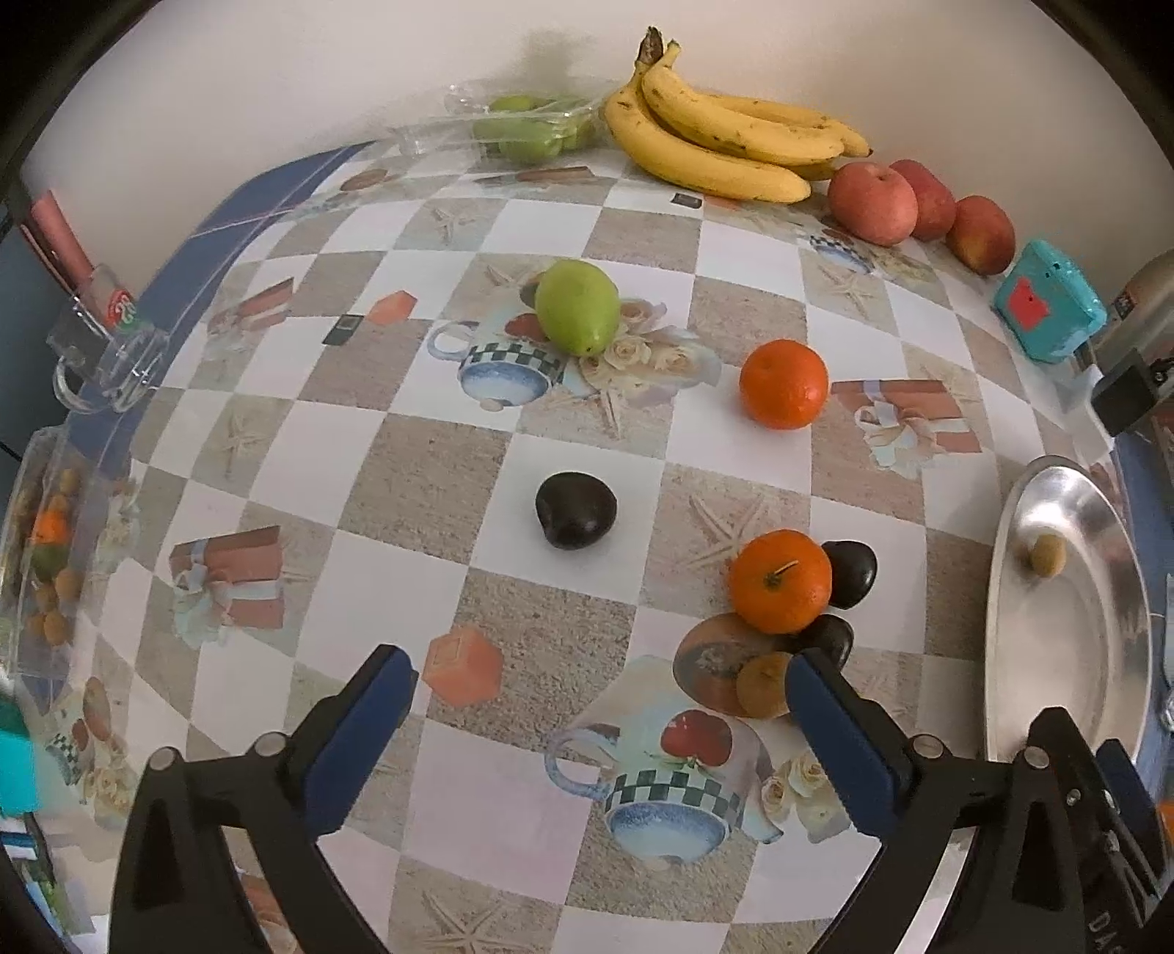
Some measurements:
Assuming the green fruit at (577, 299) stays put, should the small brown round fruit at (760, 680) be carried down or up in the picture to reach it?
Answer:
Up
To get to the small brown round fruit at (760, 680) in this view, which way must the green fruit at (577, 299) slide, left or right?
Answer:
Right
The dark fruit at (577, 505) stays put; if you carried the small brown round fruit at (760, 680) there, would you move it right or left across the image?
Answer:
Left
